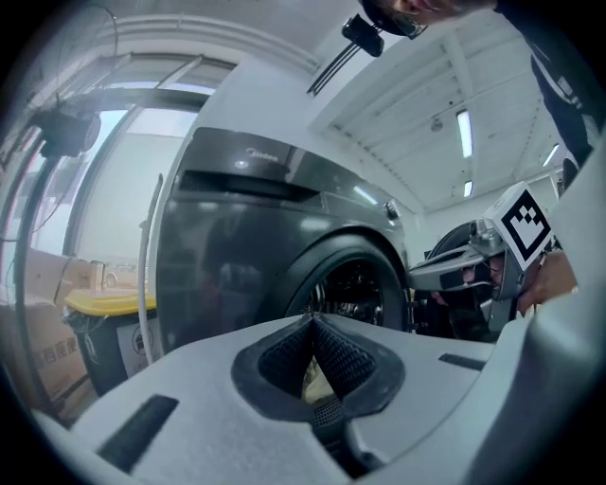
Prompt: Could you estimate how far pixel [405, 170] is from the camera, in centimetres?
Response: 268.2 cm

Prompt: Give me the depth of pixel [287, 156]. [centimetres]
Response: 20.5 cm

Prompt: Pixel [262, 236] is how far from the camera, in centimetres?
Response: 15.6 cm

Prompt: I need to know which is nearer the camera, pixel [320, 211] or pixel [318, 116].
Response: pixel [320, 211]

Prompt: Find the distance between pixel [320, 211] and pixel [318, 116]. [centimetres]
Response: 191.9 cm

